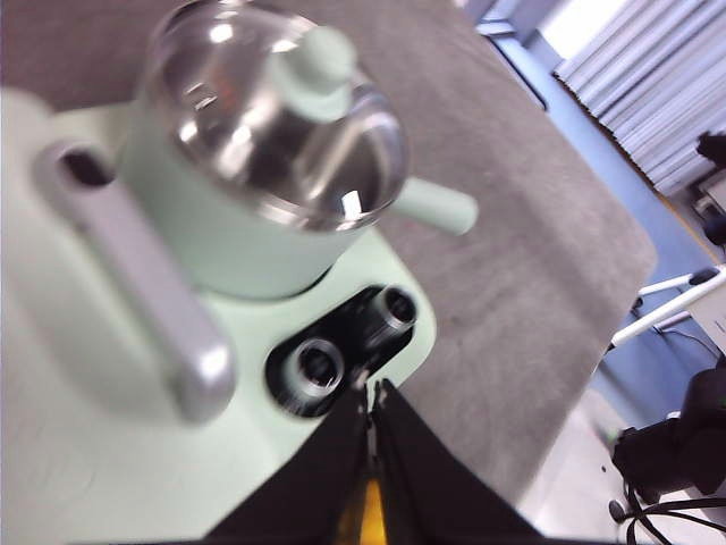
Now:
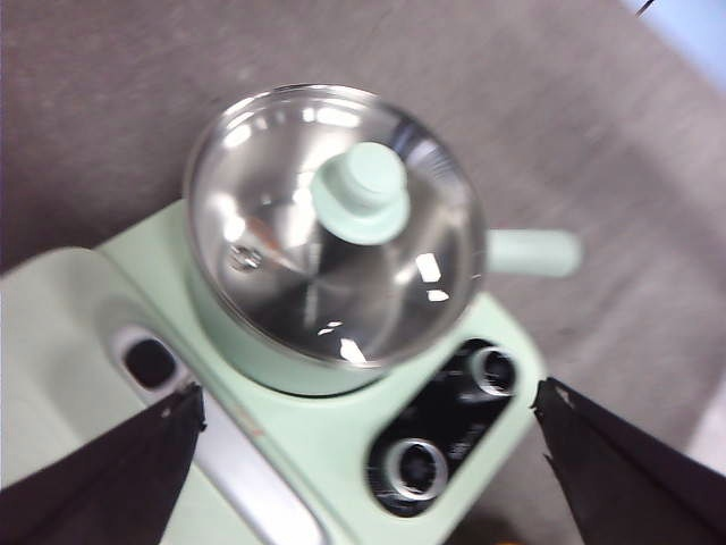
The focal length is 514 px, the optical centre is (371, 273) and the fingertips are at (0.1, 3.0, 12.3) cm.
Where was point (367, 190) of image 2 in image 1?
[321, 63]
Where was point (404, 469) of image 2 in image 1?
[305, 365]
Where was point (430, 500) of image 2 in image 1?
[326, 397]
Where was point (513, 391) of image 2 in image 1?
[412, 325]
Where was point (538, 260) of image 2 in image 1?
[444, 208]
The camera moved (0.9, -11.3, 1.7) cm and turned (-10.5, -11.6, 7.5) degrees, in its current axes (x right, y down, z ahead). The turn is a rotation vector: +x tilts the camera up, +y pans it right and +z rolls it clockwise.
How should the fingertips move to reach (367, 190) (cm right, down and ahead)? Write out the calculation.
Same point in image 1: (321, 63)
Lens distortion: small
With the camera's turn undone = (321, 63) rotated by (10.5, 11.6, -7.5) degrees = (389, -53)
Shift in y = -53 - 190 = -243 px
Pixels from centre = -53 - 273 = -326 px
Depth = (focal length · move down - pixels from centre · move ahead) / shift = (514 · (-11.3) - (-326) · 1.7) / (-243) = (-5808.2 - (-554.2)) / (-243) = -5254 / (-243) = 21.6 cm
Right of the camera = (x - centre x) · depth / focal length = (367 - 371) · 21.6 / 514 = -0.2 cm
Down from the camera = (y - centre y) · depth / focal length = (190 - 273) · 21.6 / 514 = -3.5 cm
From the fingertips = (right, down, depth) - fingertips = (-0.2, -3.5, 21.6) - (0.1, 3.0, 12.3) = (-0.3, -6.5, 9.3) cm
Would closing now pinch that exact spot? no
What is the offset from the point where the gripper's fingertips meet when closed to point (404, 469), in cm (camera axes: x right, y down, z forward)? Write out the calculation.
Same point in image 1: (305, 365)
Lens distortion: small
With the camera's turn undone = (305, 365) rotated by (10.5, 11.6, -7.5) degrees = (416, 271)
Shift in y = 271 - 469 = -198 px
Pixels from centre = 271 - 273 = -2 px
Depth = (focal length · move down - pixels from centre · move ahead) / shift = (514 · (-11.3) - (-2) · 1.7) / (-198) = (-5808.2 - (-3.4)) / (-198) = -5804.8 / (-198) = 29.3 cm
Right of the camera = (x - centre x) · depth / focal length = (404 - 371) · 29.3 / 514 = 1.9 cm
Down from the camera = (y - centre y) · depth / focal length = (469 - 273) · 29.3 / 514 = 11.2 cm
From the fingertips = (right, down, depth) - fingertips = (1.9, 11.2, 29.3) - (0.1, 3.0, 12.3) = (1.8, 8.2, 17.0) cm
Would closing now pinch that exact spot? no
